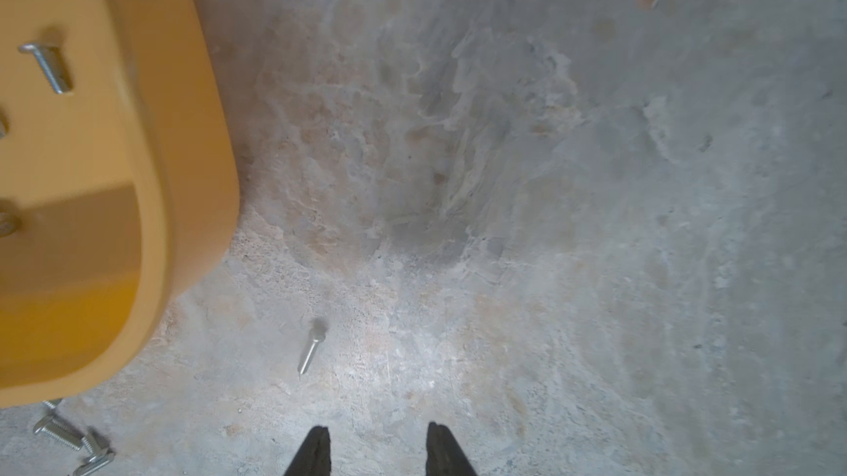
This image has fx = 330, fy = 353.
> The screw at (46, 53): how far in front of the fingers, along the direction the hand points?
~3.2in
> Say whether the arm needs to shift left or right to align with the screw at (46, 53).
left
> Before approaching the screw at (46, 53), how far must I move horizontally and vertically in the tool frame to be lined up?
5.0in left, 3.7in up
